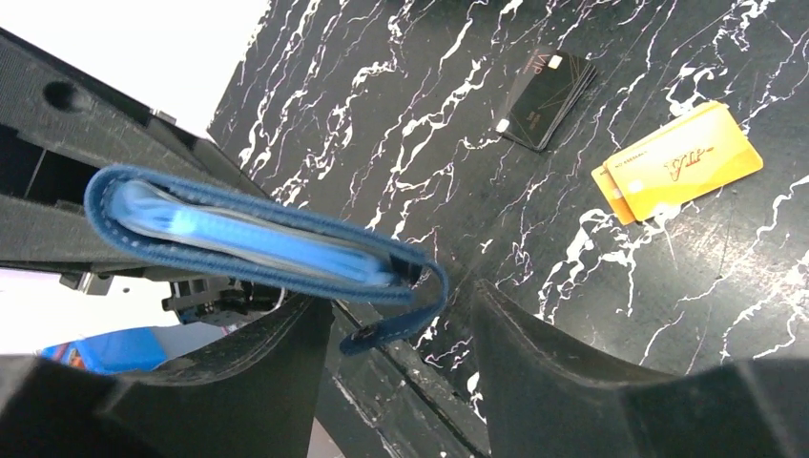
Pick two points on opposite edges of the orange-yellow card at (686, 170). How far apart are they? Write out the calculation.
True span ≈ 5.9 cm
Edge pixels: (666, 126), (698, 196)
Span in the image = √((698 - 666)² + (196 - 126)²) = 77 px
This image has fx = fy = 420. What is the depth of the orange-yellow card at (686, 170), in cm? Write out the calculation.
Distance from the camera = focal length × true span / span in the image = 420 × 5.9 / 77 = 32.2 cm
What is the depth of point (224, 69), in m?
0.645
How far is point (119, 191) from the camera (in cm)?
9.1
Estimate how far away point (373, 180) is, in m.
0.480
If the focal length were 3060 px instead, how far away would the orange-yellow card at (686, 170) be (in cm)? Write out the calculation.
Distance from the camera = focal length × true span / span in the image = 3060 × 5.9 / 77 = 234.5 cm
